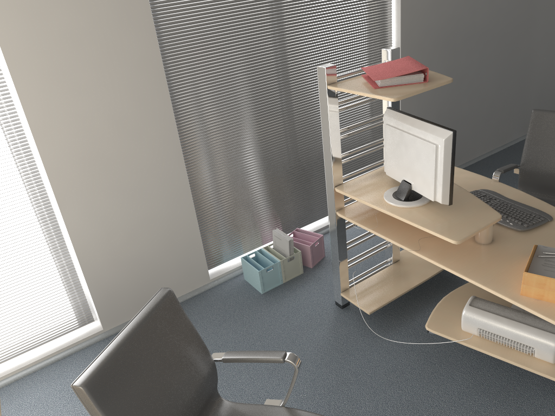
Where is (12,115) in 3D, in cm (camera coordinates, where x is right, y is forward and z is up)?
(-141, 255, 49)

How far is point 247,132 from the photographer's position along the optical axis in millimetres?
3399

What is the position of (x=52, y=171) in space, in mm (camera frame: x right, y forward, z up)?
(-1256, 2681, 201)

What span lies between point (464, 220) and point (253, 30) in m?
1.85

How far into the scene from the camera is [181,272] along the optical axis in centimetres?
338

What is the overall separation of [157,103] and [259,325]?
1.53 m

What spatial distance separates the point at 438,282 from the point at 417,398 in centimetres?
102

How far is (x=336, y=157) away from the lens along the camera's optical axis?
2.69m

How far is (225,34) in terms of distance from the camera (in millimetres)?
3069

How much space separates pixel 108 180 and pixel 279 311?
137 cm

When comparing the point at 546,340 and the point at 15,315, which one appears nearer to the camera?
the point at 546,340

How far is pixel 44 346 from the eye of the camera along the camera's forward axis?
3.09m

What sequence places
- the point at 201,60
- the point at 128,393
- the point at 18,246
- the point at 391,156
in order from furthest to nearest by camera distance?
the point at 201,60, the point at 18,246, the point at 391,156, the point at 128,393

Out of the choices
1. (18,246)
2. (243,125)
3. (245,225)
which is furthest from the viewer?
(245,225)

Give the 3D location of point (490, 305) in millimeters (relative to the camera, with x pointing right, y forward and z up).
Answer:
(1061, 2391, -484)

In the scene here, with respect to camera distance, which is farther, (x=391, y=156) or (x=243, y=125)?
(x=243, y=125)

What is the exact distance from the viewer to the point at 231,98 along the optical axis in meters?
3.24

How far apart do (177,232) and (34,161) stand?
98cm

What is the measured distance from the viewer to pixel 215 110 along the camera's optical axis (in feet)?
10.5

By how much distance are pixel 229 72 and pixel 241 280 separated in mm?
1493

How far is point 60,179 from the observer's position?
2.72m

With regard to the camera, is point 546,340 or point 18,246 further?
point 18,246

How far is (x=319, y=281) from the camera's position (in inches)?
136
